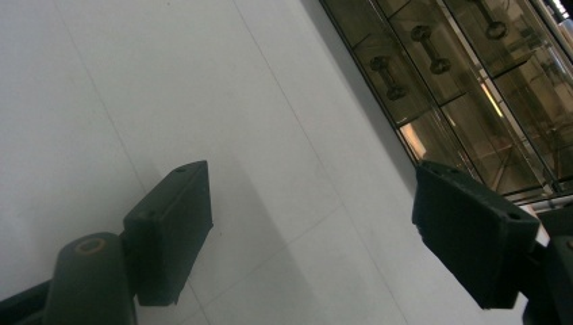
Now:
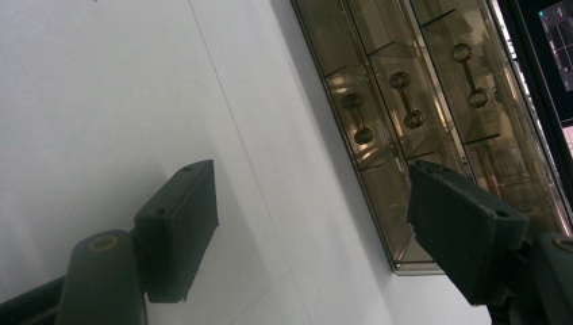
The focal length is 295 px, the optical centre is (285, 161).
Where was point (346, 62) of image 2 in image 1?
[369, 31]
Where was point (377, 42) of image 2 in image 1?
[394, 5]
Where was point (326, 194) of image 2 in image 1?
[368, 148]
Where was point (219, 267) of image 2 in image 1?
[285, 199]
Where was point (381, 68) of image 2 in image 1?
[402, 28]
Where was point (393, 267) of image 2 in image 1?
hidden
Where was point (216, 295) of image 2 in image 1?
[286, 220]
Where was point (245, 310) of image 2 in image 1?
[311, 235]
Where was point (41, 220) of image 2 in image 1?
[158, 154]
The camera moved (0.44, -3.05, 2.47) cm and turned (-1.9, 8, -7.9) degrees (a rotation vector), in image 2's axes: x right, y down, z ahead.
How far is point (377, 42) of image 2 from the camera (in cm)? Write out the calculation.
In image 1: (394, 5)
Lens distortion: small
Corrected for the turn = (394, 5) rotated by (1.9, -8, 7.9) degrees = (371, 13)
Disparity in y = 13 - 42 = -29 px
Pixels from centre = 13 - 161 = -148 px
Depth = (focal length × move down - pixels from centre × move ahead) / disparity = (295 × (-3.05) - (-148) × 2.47) / (-29) = (-899.75 - (-365.56)) / (-29) = -534.19 / (-29) = 18.4 cm
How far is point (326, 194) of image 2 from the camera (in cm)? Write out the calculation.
In image 1: (368, 148)
Lens distortion: small
Corrected for the turn = (368, 148) rotated by (1.9, -8, 7.9) degrees = (327, 147)
Disparity in y = 147 - 194 = -47 px
Pixels from centre = 147 - 161 = -14 px
Depth = (focal length × move down - pixels from centre × move ahead) / disparity = (295 × (-3.05) - (-14) × 2.47) / (-47) = (-899.75 - (-34.58)) / (-47) = -865.17 / (-47) = 18.4 cm
